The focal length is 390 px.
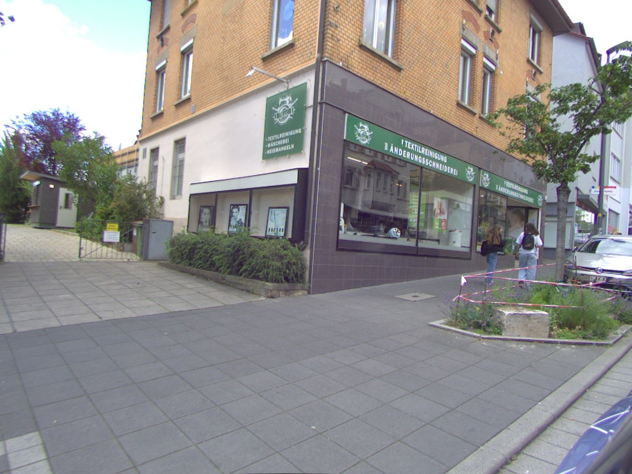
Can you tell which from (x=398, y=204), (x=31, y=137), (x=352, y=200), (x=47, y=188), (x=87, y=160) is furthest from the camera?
(x=31, y=137)

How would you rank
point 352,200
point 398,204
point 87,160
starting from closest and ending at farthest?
point 352,200
point 398,204
point 87,160

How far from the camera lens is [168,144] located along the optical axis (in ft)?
45.7

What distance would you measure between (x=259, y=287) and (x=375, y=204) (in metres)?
3.90

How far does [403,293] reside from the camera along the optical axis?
28.0ft

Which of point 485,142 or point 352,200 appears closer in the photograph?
point 352,200

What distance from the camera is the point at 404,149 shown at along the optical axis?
10028 millimetres

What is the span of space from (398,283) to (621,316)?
411 cm

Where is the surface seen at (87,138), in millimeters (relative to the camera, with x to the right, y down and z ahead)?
(-10504, -4362, 17290)

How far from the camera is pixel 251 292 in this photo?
7710 millimetres

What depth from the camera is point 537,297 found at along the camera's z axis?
641cm

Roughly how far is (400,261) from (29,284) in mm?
8191

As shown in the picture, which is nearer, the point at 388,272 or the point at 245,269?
the point at 245,269

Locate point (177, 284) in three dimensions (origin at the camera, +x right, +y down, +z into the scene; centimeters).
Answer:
(-293, 96, 813)

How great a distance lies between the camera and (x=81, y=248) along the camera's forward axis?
12312 millimetres

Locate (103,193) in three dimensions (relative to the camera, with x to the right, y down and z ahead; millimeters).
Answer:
(-8271, -1618, 14725)

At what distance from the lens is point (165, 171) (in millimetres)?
13963

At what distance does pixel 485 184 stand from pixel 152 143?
483 inches

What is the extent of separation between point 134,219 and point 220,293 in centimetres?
813

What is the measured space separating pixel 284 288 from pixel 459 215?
792 centimetres

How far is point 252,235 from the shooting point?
29.8 feet

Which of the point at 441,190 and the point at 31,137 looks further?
the point at 31,137

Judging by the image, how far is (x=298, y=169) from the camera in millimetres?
8072
